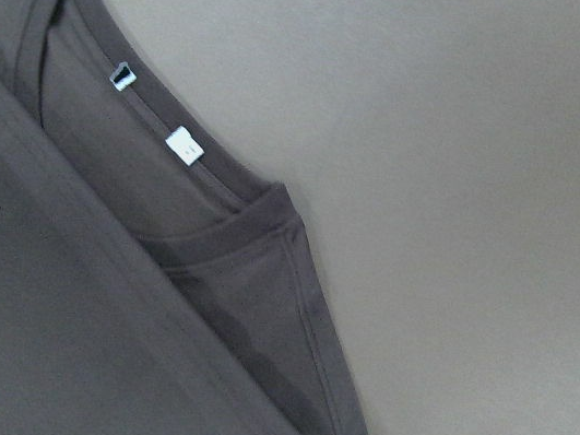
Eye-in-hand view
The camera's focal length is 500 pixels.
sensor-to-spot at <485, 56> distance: 26.1 cm
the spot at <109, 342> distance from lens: 28.4 cm
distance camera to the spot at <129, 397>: 28.0 cm
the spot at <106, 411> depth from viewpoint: 28.1 cm
